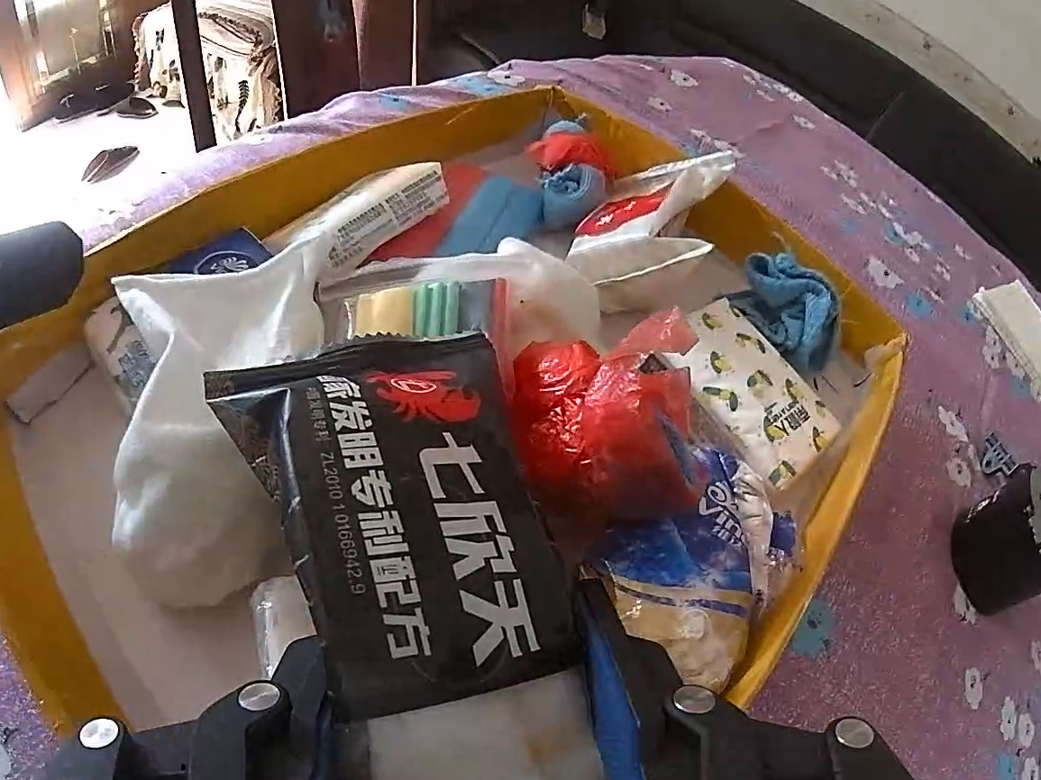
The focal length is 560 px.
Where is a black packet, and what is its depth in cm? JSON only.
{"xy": [428, 567], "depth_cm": 9.6}
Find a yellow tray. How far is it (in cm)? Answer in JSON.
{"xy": [273, 194], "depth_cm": 19.5}
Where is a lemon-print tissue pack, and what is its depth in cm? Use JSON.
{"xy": [749, 389], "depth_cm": 17.6}
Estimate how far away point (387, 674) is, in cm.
8.6
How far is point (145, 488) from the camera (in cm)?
12.2
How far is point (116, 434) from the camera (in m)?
0.16
